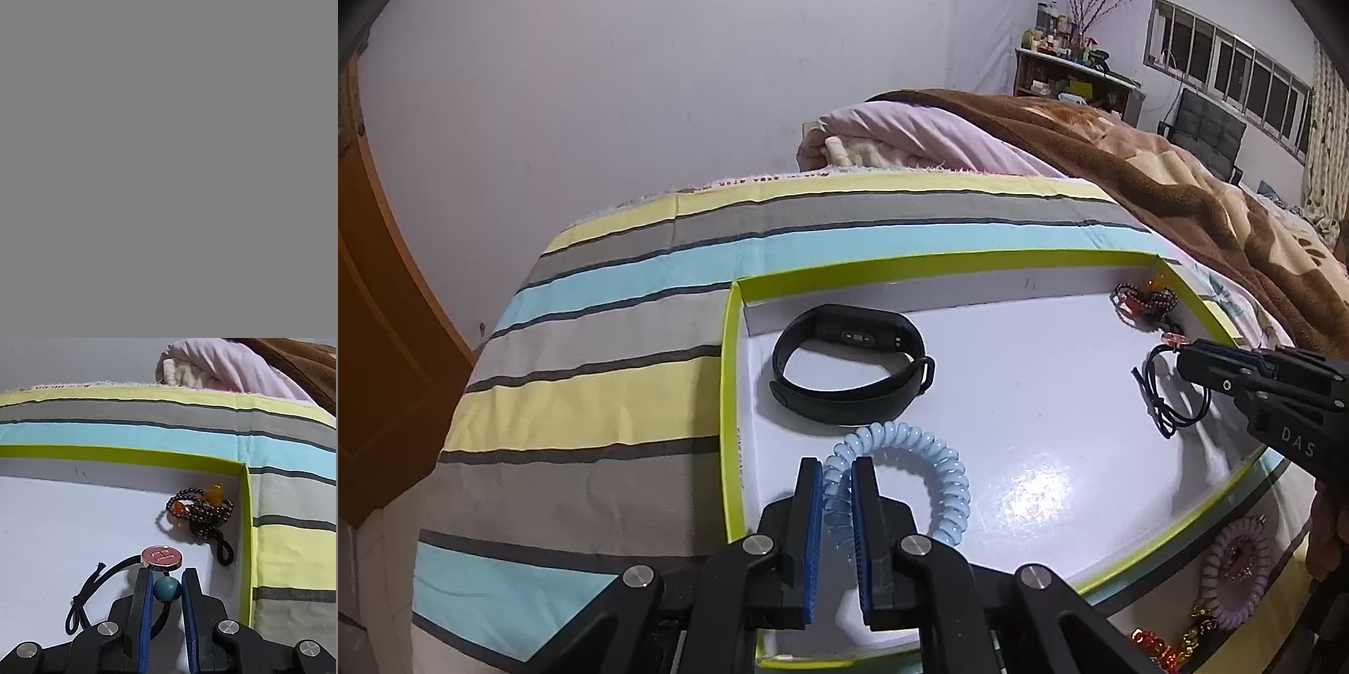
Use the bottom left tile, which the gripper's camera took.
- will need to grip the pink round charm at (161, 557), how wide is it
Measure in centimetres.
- Roughly 2.0 cm.
